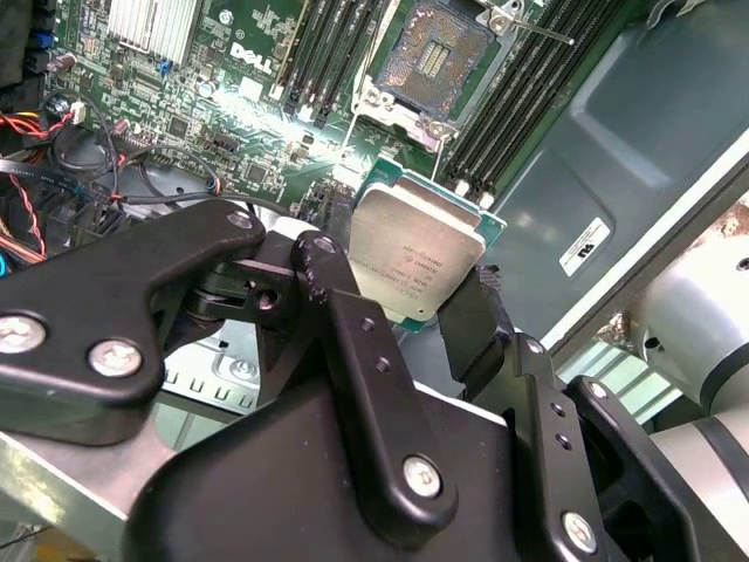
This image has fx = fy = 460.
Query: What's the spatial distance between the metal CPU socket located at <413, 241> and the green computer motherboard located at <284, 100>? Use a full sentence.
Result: From the metal CPU socket located at <413, 241> to the green computer motherboard located at <284, 100> it is 19.7 centimetres.
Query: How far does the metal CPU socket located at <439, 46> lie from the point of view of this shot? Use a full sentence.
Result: Looking through the camera, the metal CPU socket located at <439, 46> is about 27.7 centimetres away.
